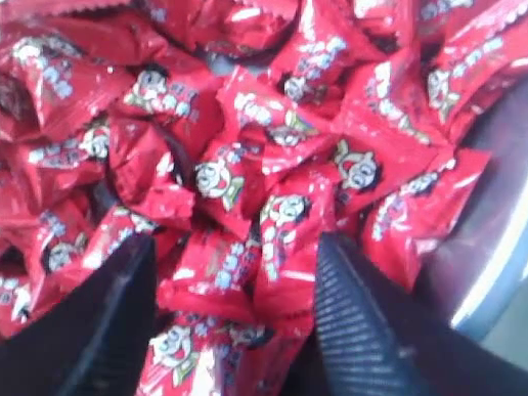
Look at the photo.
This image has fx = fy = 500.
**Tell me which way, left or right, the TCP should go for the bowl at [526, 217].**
right

